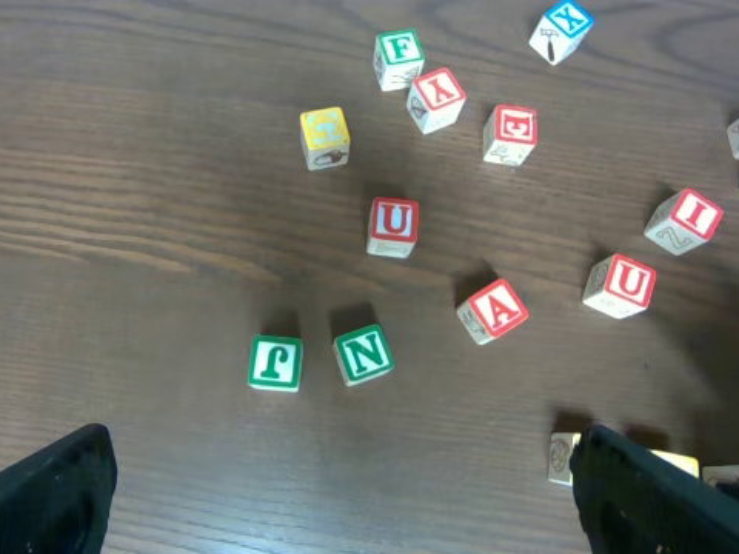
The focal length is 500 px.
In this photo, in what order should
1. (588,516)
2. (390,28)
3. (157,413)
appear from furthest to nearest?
1. (390,28)
2. (157,413)
3. (588,516)

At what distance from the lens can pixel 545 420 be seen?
33.5 cm

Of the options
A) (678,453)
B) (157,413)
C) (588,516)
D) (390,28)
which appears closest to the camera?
(588,516)

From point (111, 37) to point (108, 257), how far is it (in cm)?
19.0

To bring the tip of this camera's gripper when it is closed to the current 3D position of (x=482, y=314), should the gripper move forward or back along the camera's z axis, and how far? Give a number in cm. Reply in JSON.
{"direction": "forward", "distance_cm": 22.5}

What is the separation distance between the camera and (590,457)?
90mm

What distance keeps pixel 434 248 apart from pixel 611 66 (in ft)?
0.753

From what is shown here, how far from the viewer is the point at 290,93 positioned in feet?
1.279

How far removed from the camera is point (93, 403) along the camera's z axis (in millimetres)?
307

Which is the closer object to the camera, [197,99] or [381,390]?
[381,390]

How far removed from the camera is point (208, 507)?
297 millimetres

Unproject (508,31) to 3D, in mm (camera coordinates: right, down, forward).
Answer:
(117, -208, 429)

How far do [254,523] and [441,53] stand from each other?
0.377 metres

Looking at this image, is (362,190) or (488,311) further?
(362,190)

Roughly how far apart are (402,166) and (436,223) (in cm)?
5.2

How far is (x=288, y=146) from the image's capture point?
0.375 meters

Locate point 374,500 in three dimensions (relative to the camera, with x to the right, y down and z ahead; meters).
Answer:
(0.003, 0.139, 0.309)

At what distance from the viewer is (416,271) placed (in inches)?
14.03

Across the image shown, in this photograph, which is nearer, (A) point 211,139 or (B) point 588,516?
(B) point 588,516

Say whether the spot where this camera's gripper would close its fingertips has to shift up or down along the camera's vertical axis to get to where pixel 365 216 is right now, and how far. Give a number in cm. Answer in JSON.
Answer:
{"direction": "up", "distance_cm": 7.8}

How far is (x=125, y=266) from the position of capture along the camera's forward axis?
33.5cm

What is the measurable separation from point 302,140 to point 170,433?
227 mm

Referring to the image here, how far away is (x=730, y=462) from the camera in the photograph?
0.340 meters

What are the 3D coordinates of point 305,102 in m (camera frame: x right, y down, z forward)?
(-0.050, -0.137, 0.389)

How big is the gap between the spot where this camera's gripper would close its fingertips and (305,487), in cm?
23.5

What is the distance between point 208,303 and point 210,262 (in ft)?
0.098

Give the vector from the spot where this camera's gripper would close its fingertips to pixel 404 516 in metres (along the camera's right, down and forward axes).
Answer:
(0.028, 0.114, 0.214)
